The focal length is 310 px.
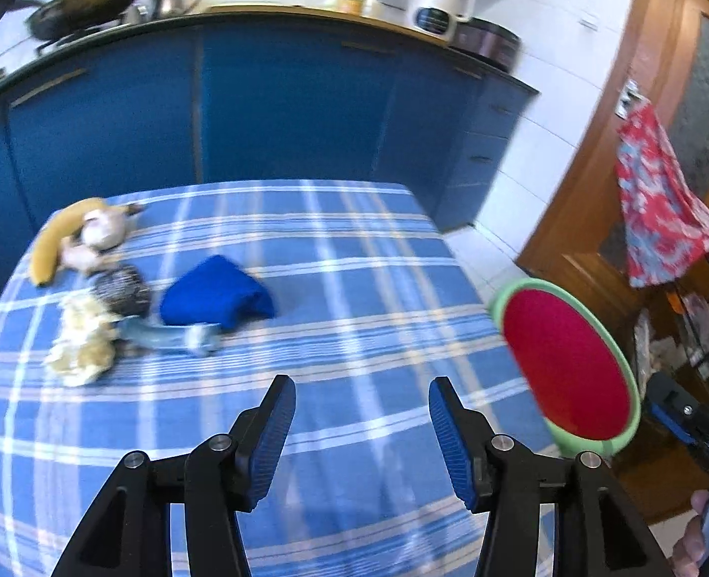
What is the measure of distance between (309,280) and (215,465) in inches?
8.31

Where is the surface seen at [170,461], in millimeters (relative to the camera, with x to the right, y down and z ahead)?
(-54, 49, 67)

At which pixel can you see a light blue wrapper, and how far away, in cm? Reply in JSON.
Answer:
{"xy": [172, 336], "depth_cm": 19.4}

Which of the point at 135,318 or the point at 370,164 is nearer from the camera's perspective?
the point at 135,318

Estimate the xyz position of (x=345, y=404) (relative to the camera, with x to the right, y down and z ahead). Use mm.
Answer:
(-6, 77, 196)

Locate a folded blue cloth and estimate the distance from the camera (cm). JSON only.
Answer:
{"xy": [217, 296], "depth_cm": 20.5}

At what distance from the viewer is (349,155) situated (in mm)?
747

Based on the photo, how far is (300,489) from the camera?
0.496 ft

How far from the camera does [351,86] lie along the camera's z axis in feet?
1.959

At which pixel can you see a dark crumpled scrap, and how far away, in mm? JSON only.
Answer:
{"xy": [122, 291], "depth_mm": 183}

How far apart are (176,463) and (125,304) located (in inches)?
6.87

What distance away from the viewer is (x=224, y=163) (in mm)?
563

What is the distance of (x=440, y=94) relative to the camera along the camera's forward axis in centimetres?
75.1

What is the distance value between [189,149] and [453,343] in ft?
1.859

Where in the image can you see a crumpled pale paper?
(84, 341)

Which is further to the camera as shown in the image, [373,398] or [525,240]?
[525,240]

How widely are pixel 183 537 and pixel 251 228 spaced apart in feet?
0.910

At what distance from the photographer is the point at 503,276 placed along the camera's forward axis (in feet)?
4.126

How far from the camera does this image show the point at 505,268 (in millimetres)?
1304

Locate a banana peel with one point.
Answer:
[54, 241]

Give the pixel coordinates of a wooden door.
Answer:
(622, 221)

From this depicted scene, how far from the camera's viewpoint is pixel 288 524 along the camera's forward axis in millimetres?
134

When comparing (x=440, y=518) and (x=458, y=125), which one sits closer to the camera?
(x=440, y=518)
